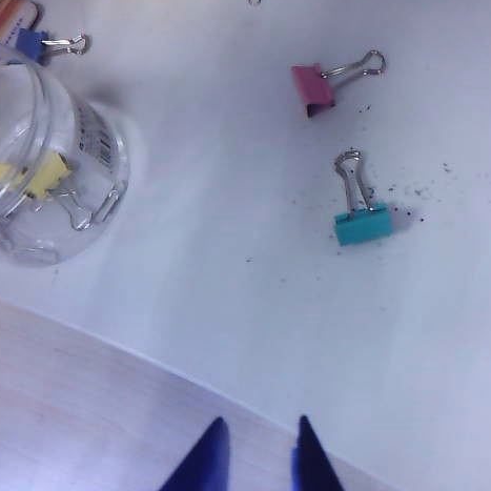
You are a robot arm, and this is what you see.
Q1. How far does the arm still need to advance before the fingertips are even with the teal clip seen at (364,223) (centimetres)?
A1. 13 centimetres

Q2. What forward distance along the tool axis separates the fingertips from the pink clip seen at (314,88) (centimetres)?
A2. 19 centimetres

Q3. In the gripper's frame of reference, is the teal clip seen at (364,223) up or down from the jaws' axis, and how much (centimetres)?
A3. Down by 3 centimetres

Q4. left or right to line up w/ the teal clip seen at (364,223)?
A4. Right

